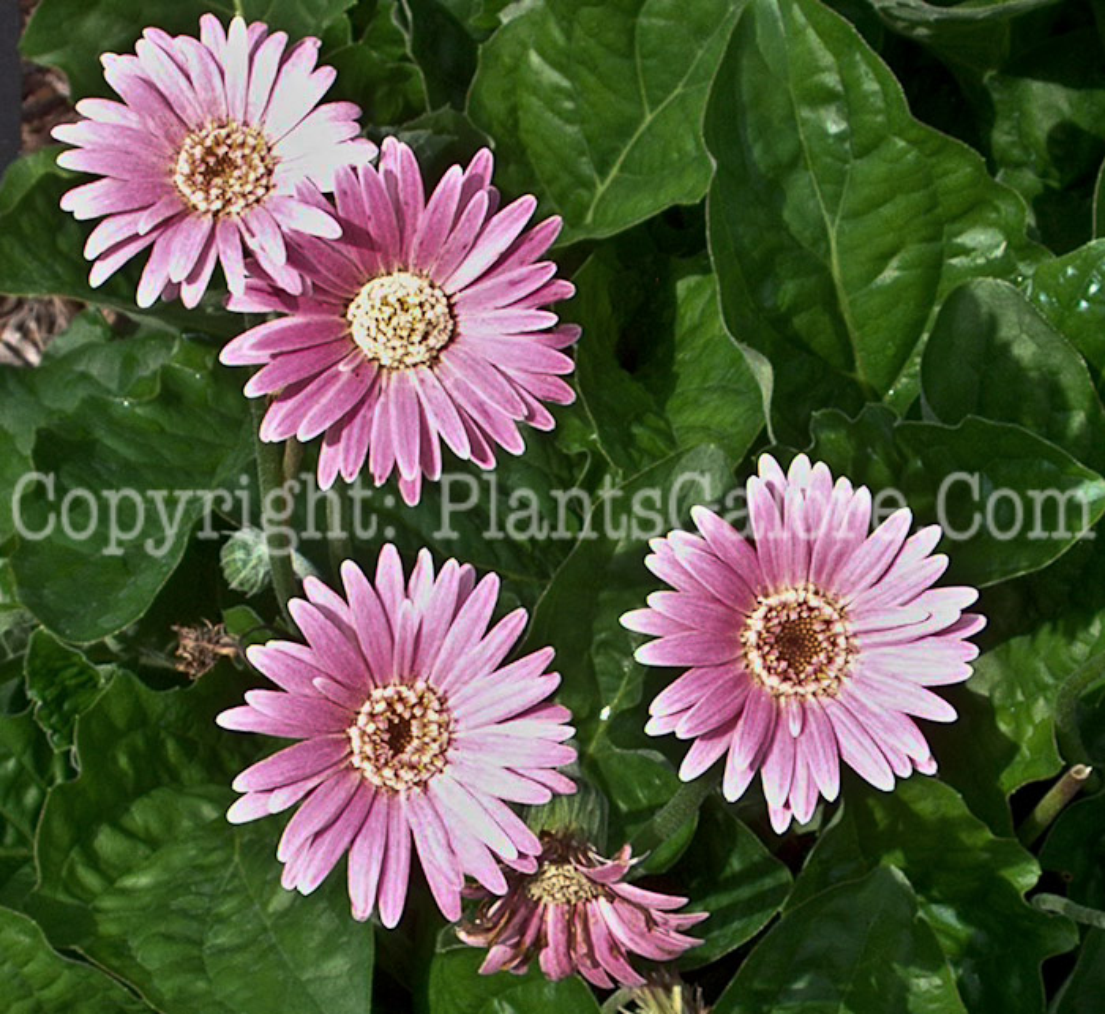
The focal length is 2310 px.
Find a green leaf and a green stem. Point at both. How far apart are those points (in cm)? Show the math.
Green leaf: at (125, 477), depth ≈ 65.7 cm
Green stem: at (267, 487), depth ≈ 56.0 cm
Offset across the image ≈ 5.3 cm
Depth offset = 65.7 - 56.0 = 9.7 cm
Distance = √(offset across the image² + depth offset²) = √(5.3² + 9.7²) = 11.1 cm
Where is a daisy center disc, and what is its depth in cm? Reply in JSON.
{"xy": [401, 736], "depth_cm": 52.4}
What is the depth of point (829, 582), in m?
0.54
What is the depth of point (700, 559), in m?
0.52
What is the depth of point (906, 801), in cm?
59.8
